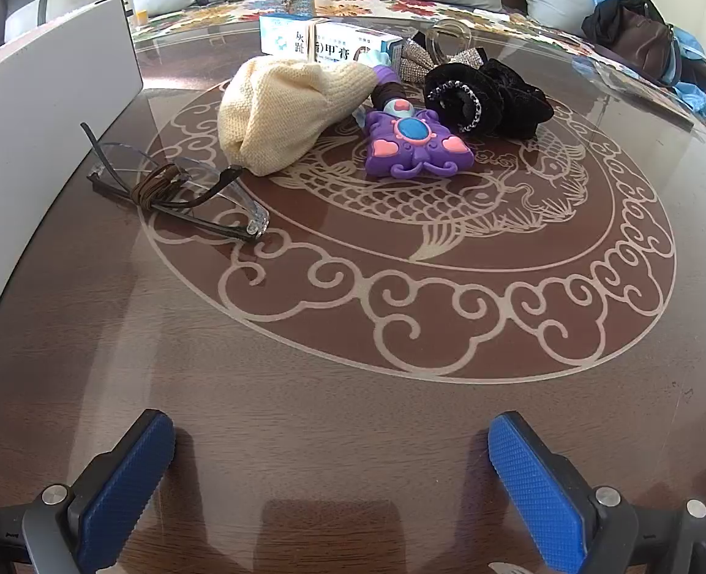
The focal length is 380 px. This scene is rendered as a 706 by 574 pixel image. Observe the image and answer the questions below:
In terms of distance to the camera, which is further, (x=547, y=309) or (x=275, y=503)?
(x=547, y=309)

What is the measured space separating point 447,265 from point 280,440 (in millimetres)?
96

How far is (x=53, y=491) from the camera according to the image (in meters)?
0.056

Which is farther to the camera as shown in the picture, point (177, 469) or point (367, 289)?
point (367, 289)

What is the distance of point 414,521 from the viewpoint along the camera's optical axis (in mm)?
95

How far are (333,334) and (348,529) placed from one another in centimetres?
6.7

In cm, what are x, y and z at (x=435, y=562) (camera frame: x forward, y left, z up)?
(8.7, -2.6, -8.0)

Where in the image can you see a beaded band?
(476, 116)

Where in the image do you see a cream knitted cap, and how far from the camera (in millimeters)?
(289, 113), 158 millimeters

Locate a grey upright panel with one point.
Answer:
(1, 140)

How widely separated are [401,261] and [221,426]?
95mm

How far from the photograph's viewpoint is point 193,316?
13.4cm

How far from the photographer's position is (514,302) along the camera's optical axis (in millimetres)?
146

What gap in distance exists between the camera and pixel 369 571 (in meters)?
0.086

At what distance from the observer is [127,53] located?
0.767 ft

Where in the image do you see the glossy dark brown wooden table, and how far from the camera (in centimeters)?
(338,373), 12.4 centimeters

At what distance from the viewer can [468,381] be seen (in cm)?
12.4

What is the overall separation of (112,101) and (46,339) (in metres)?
0.210

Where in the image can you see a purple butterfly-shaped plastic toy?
(414, 143)

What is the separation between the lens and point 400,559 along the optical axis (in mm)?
88

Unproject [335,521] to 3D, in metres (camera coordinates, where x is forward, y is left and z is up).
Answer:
(0.095, 0.004, -0.068)

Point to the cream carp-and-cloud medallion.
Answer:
[460, 226]
